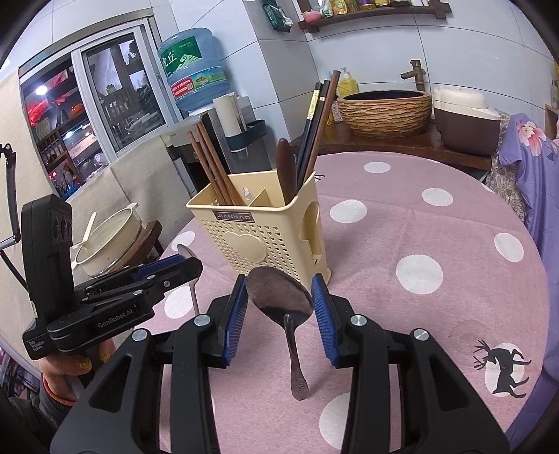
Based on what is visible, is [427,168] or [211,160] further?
[427,168]

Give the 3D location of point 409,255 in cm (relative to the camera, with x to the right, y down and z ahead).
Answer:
(18.7, 4.4, 26.9)

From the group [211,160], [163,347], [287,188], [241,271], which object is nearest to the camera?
[163,347]

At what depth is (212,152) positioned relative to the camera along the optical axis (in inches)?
10.26

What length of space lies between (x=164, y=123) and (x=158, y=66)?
0.344 metres

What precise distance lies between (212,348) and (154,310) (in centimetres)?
35.1

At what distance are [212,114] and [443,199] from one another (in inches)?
31.88

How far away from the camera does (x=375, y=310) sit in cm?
22.7

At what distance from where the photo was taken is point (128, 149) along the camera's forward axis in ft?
2.641

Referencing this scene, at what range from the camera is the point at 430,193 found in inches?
14.06

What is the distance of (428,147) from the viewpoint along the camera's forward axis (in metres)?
0.510

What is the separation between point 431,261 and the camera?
0.810 feet

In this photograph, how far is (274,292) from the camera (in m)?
0.110

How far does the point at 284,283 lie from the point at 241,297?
24 mm

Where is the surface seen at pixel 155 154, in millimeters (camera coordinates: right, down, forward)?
(-617, -352, 893)

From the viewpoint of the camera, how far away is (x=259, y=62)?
0.699 m

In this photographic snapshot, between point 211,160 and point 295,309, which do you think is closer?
point 295,309

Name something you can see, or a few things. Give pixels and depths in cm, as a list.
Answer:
- darker metal spoon [279,297]: 11.0 cm
